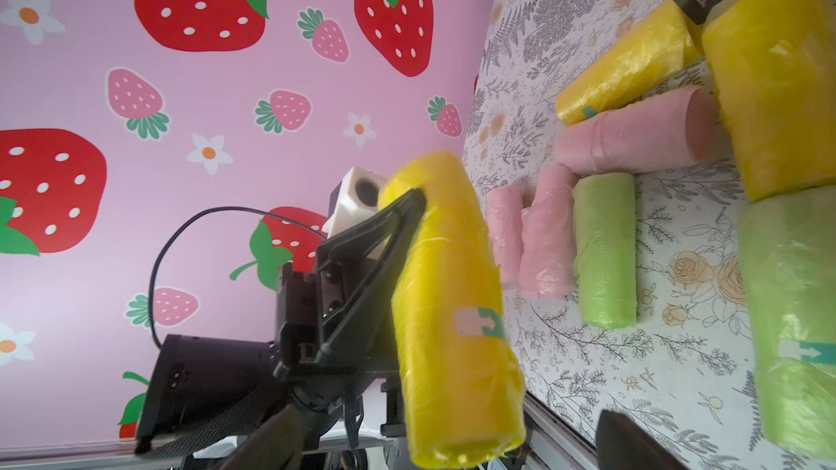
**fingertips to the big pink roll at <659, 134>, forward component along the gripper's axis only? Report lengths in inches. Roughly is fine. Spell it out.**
Nine inches.

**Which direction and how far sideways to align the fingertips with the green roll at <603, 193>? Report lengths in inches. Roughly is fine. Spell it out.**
Right: six inches.

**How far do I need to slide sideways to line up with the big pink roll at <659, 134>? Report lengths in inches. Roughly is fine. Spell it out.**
Right: seven inches.

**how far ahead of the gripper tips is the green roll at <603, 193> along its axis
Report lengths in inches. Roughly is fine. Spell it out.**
Nine inches.

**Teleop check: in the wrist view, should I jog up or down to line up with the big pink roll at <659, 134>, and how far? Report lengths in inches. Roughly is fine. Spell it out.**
Up: two inches.

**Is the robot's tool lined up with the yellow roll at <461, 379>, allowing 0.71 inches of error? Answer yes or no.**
Yes.

